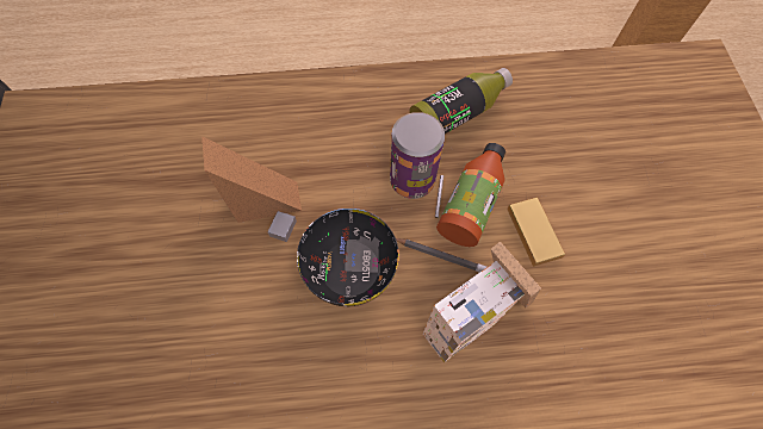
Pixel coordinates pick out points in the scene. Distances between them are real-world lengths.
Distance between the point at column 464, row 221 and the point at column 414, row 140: 5 inches
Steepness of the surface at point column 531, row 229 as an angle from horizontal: 0 degrees
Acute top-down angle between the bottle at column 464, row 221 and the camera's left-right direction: 64 degrees
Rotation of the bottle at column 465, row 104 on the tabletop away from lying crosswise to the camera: 33 degrees
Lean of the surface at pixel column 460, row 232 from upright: 1 degree
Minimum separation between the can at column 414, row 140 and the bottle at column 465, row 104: 1 inch
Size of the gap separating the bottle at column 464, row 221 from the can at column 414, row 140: 1 inch
